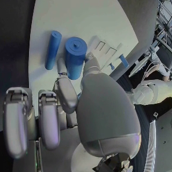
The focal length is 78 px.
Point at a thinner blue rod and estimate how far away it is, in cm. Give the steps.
Position in the image: (52, 49)
Edges: (49, 69), (57, 31)
Apparent span = sqrt((57 - 49)^2 + (69 - 31)^2) = 39 px
Real span ≈ 4.9 cm
Depth = focal length * real span / apparent span = 78 * 4.9 / 39 = 9.8 cm
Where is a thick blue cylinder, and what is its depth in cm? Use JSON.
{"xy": [75, 57], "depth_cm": 10.5}
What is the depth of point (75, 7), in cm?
8.1
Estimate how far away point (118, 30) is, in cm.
15.3
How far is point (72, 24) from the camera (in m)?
0.097
